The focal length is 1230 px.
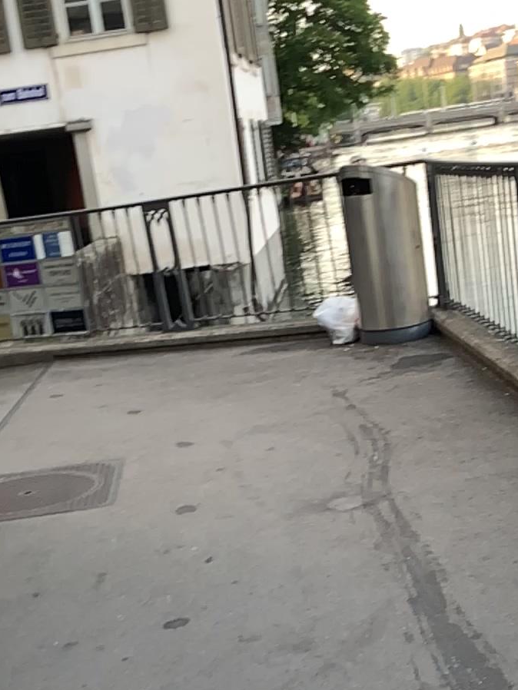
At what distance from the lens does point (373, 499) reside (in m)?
4.71

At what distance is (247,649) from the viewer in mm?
3502

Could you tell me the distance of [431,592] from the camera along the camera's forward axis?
3731 mm

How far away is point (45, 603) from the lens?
4.07 meters
